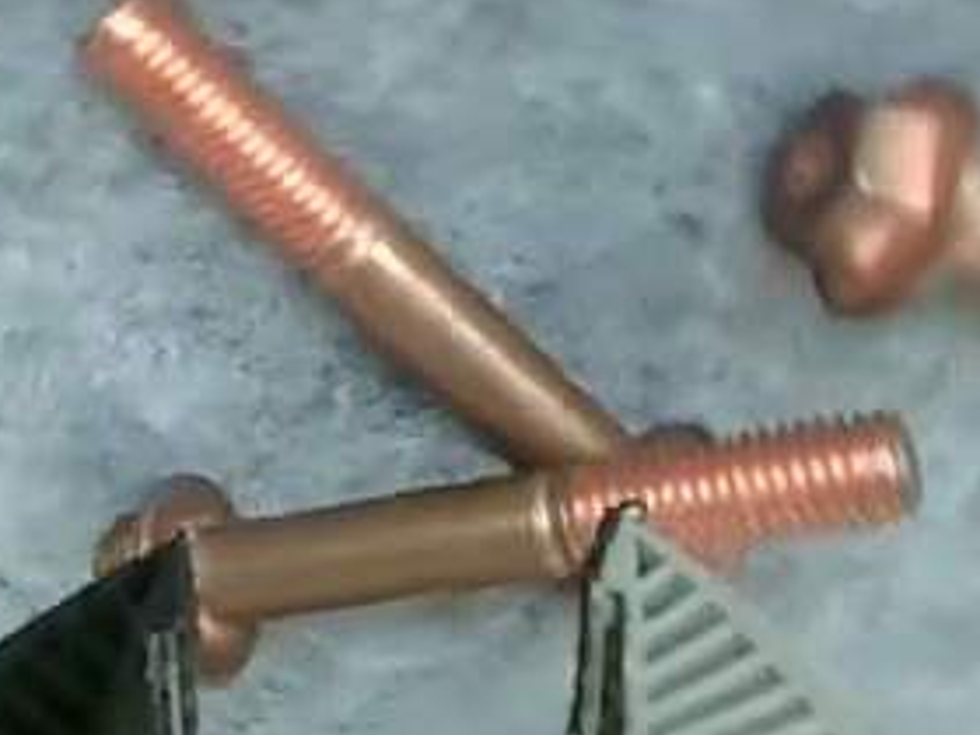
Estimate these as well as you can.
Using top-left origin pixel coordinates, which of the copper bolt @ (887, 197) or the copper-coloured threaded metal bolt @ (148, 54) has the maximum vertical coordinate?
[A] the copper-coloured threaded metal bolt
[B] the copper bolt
[B] the copper bolt
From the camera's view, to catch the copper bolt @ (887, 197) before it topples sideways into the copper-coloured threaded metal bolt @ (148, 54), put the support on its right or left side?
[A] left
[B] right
[A] left
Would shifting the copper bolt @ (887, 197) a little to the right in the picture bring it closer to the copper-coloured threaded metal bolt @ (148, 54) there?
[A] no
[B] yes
[A] no
